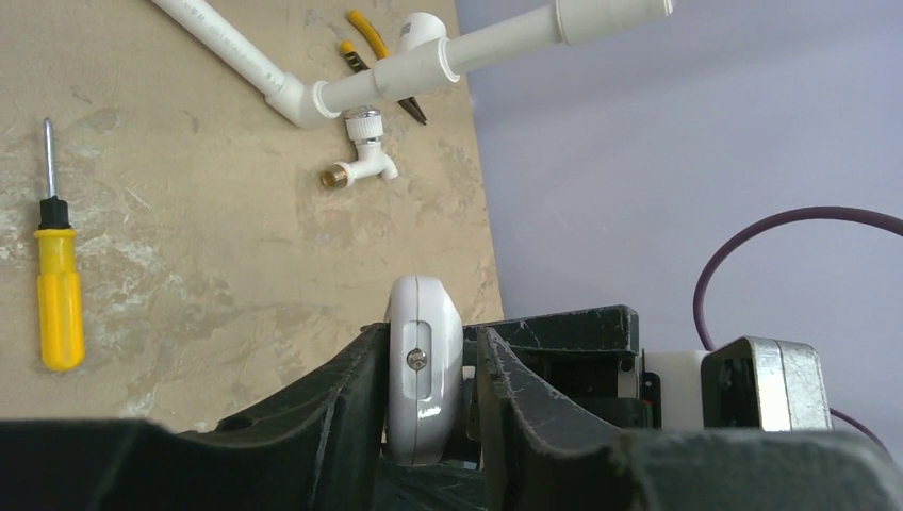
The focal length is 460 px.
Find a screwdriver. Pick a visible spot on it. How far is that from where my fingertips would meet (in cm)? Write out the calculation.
Where the fingertips would meet: pixel (433, 334), depth ≈ 14.8 cm
Screwdriver: pixel (58, 279), depth ≈ 25.9 cm
Forward = object depth − fingertip depth = 25.9 − 14.8 = 11.1 cm
Right of the fingertips ≈ -22.1 cm
Down from the fingertips ≈ -1.3 cm
Straight-line distance = √(forward² + right² + down²) = √(11.1² + (-22.1)² + (-1.3)²) = 24.8 cm
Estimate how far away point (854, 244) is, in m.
0.60
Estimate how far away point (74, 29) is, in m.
0.29
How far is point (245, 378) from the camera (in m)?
0.37
